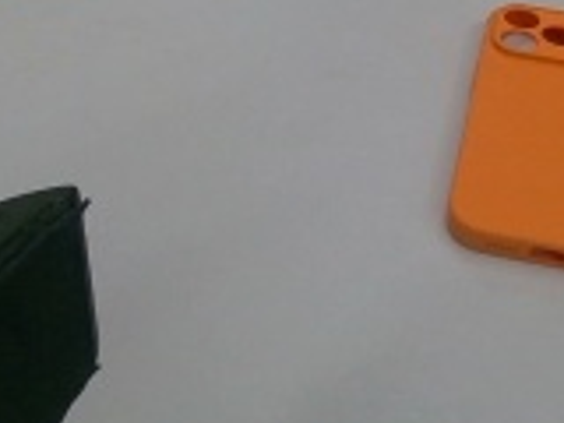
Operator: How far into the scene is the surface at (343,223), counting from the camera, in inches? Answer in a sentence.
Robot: The camera sees the surface at (343,223) at a depth of 11 in.
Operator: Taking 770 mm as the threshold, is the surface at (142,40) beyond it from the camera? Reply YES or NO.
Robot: NO
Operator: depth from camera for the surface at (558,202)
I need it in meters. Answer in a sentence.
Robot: In this image, the depth of the surface at (558,202) is roughly 0.27 m.
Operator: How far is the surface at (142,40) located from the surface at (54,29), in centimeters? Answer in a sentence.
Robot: The vector from the surface at (142,40) to the surface at (54,29) has a length of 4 cm.
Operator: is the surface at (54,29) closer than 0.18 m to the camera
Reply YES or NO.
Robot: NO
